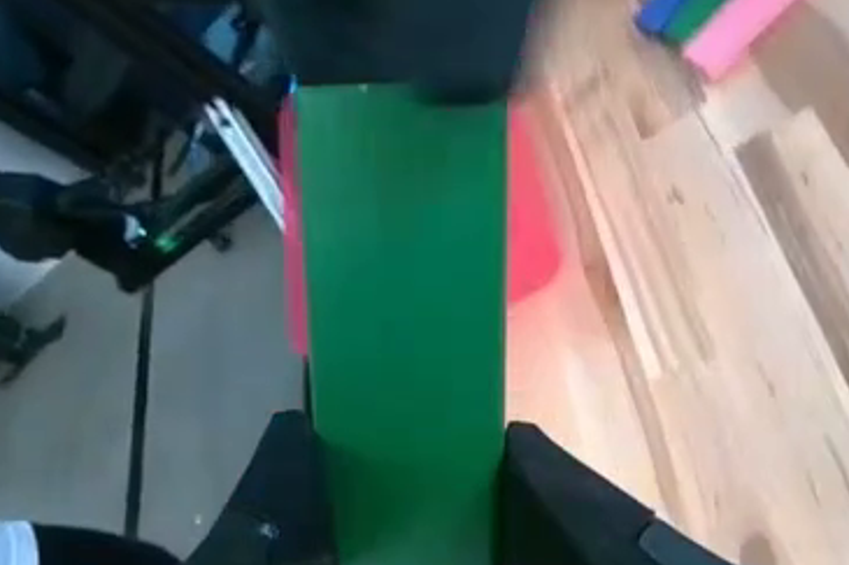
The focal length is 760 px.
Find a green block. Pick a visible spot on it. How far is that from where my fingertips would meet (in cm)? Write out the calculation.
Where the fingertips would meet: at (463, 453), depth ≈ 10.9 cm
Green block: at (401, 154), depth ≈ 8.3 cm
Forward = object depth - fingertip depth = 8.3 - 10.9 = -2.6 cm
Right of the fingertips ≈ -0.9 cm
Down from the fingertips ≈ -3.7 cm
Distance = sqrt(forward^2 + right^2 + down^2) = sqrt((-2.6)^2 + (-0.9)^2 + (-3.7)^2) = 4.6 cm
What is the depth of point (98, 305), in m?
2.853
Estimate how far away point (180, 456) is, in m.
2.139
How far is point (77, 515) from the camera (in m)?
2.382
